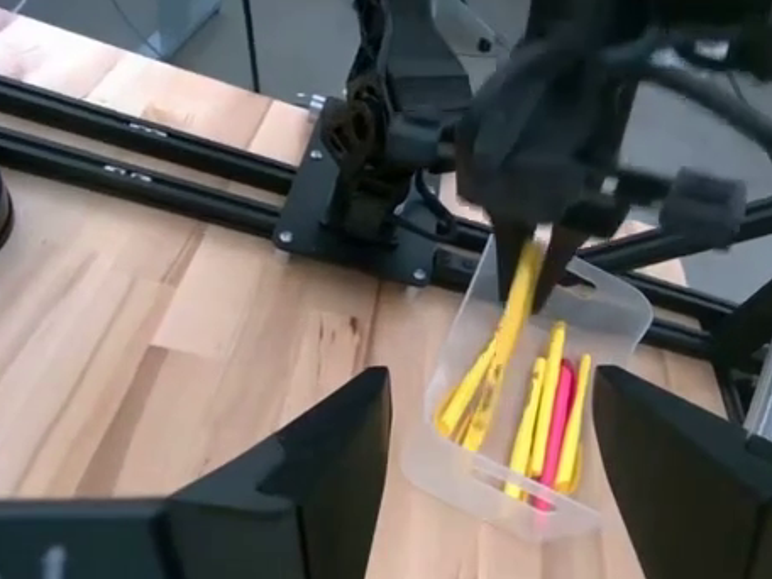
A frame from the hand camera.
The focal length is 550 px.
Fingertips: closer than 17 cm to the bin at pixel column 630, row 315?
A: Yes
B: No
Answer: B
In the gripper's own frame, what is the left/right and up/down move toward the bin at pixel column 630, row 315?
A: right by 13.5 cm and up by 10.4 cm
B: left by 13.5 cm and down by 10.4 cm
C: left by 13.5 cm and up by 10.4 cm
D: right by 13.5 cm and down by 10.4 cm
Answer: D
